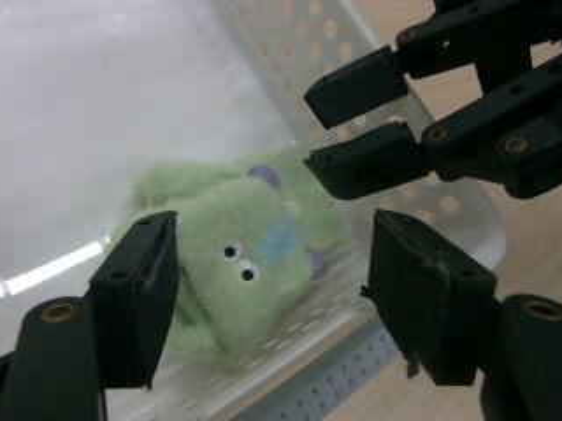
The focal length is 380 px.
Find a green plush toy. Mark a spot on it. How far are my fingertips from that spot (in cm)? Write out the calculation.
Where the fingertips would meet: pixel (278, 236), depth ≈ 11.4 cm
Green plush toy: pixel (260, 225), depth ≈ 15.8 cm
Ahead = object depth − fingertip depth = 15.8 − 11.4 = 4.4 cm
Right of the fingertips ≈ -0.3 cm
Down from the fingertips ≈ -0.1 cm
Total distance = √(ahead² + right² + down²) = √(4.4² + (-0.3)² + (-0.1)²) = 4.4 cm
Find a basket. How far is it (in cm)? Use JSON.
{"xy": [43, 93], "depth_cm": 21.0}
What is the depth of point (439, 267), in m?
0.070
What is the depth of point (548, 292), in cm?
26.6
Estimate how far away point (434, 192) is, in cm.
18.1
